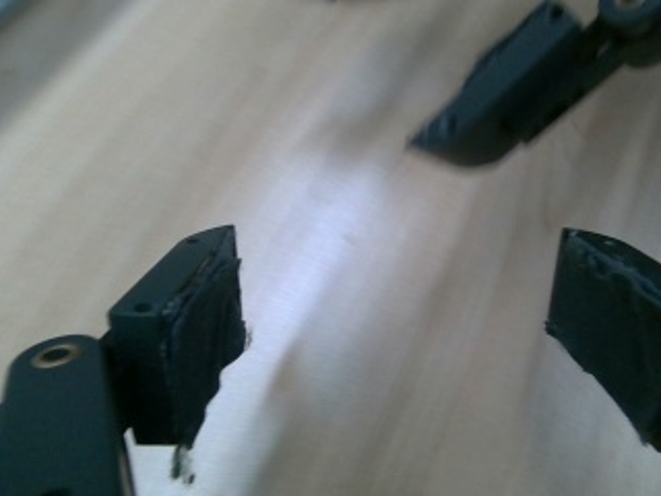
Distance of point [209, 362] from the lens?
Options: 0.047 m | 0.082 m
0.082 m
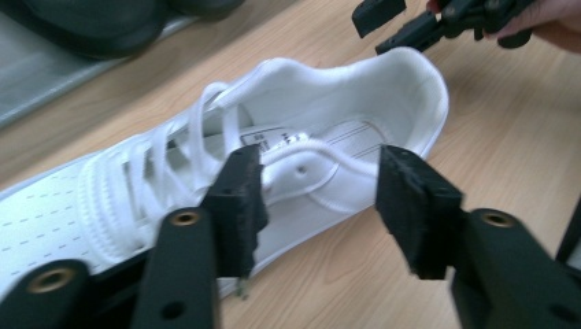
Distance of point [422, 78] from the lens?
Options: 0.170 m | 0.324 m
0.170 m
